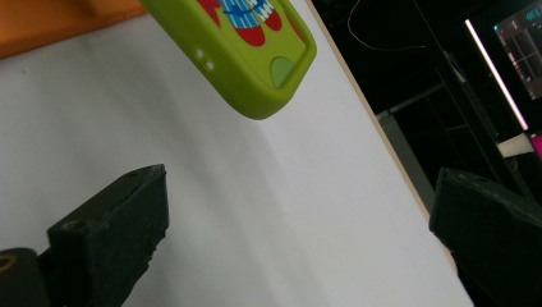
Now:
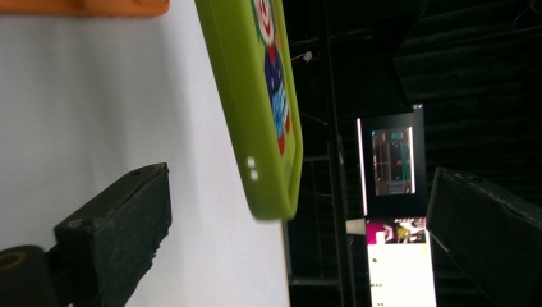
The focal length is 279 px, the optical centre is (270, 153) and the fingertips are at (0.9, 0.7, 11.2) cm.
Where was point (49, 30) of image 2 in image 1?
[84, 44]
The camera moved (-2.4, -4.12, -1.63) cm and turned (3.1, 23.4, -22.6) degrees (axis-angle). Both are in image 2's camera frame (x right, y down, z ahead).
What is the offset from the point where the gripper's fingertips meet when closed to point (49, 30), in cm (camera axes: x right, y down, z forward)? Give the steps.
Same point in image 1: (84, 44)
Lens distortion: small
Corrected for the turn = (84, 44) rotated by (-3.1, -23.4, 22.6) degrees = (-48, -97)
Parallax in y = -97 - 30 = -127 px
Pixels from centre = -97 - 153 = -250 px
Depth = (focal length * move down - pixels from centre * move ahead) / parallax = (279 * (-4.12) - (-250) * (-1.63)) / (-127) = (-1149.48 - 407.5) / (-127) = -1556.98 / (-127) = 12.3 cm
Right of the camera: about -9.9 cm
Down from the camera: about -5.5 cm
From the fingertips = (right, down, depth) - fingertips = (-9.9, -5.5, 12.3) - (0.9, 0.7, 11.2) = (-10.8, -6.2, 1.1) cm
If I closed now, would that point be between the fingertips? no
